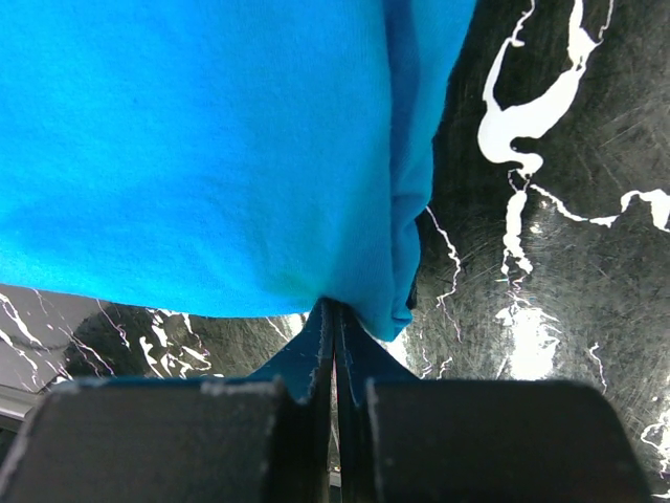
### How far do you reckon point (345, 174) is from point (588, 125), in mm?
58mm

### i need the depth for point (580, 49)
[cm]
8.6cm

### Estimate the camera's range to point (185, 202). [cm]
12.7cm

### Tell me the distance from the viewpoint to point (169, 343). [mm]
209mm

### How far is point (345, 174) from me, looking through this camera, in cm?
10.8cm

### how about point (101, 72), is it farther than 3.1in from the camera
Yes

